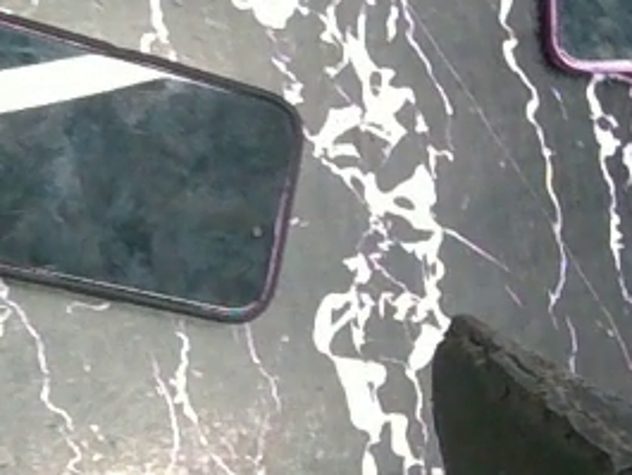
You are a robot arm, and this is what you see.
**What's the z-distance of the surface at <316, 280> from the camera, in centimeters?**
Looks like 35.1 centimeters.

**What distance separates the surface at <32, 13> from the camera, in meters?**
Roughly 0.307 meters.

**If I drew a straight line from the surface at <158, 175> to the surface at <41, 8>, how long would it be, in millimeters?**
I get 63 millimeters.

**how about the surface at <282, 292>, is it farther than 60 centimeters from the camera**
Nope.

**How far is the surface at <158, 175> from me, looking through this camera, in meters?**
Maybe 0.312 meters.

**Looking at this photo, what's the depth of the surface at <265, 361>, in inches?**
I'd say 13.4 inches.

